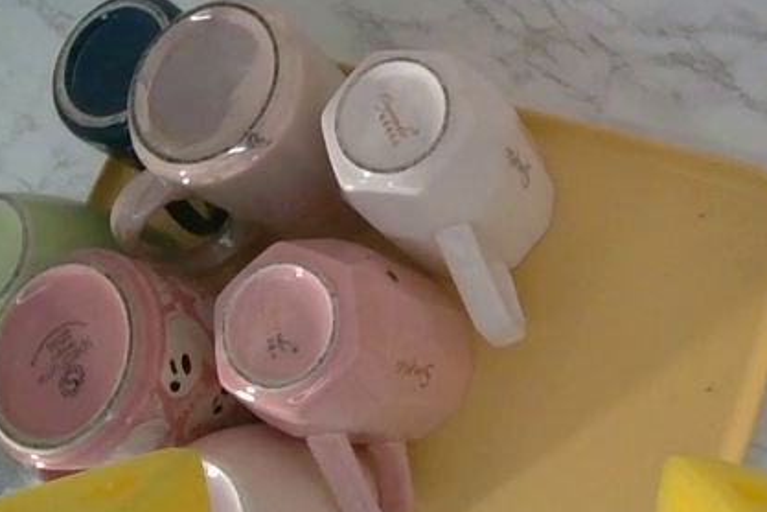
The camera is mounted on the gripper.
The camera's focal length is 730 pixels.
If this photo is mirrored horizontally, which side of the navy mug at x=103, y=50 will the white mug at x=435, y=157 be on, left or right?

Left

Poking the white mug at x=435, y=157 so it drifts toward the navy mug at x=103, y=50: left or right side, as the camera sees it?

Right

Sorting by position in the frame with the highest in the image listed first, which of the navy mug at x=103, y=50 or the white mug at x=435, y=157 comes first?

The navy mug

